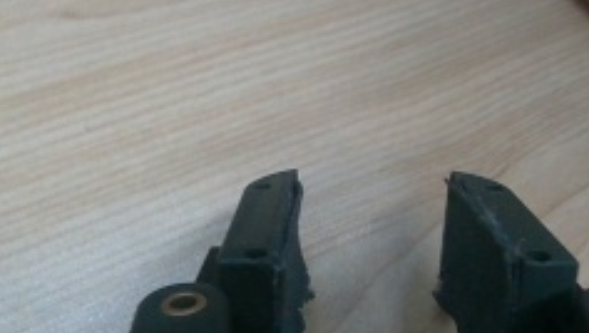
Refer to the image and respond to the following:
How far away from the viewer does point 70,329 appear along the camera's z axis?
0.105 metres

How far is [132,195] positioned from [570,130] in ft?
0.346

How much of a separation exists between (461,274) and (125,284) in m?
0.066

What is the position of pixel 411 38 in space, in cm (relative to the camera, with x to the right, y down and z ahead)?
(3.2, -3.5, 14.8)

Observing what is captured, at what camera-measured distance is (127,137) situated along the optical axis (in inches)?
5.12

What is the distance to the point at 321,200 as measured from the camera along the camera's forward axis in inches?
4.74

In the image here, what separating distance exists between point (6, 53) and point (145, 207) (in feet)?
0.203

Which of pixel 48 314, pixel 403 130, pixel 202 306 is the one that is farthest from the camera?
pixel 403 130

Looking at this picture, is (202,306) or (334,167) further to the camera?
(334,167)

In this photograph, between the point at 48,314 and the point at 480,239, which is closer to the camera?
the point at 480,239

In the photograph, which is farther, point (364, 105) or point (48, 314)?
point (364, 105)

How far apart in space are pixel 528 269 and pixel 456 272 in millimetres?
25

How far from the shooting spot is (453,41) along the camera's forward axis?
0.147m

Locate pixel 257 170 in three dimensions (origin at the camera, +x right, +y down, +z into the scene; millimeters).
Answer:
(-8, 1, 125)

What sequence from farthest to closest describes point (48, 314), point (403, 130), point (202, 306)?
point (403, 130), point (48, 314), point (202, 306)

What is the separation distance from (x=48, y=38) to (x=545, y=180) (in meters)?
0.131

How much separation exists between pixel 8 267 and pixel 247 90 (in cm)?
6.6

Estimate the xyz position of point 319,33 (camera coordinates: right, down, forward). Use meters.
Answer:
(0.007, -0.036, 0.149)

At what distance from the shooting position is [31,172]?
0.125 metres

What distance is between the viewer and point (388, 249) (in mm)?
114

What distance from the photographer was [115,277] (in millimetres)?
111

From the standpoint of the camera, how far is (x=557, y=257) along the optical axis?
0.070 metres

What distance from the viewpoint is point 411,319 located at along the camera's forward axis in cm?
10.5
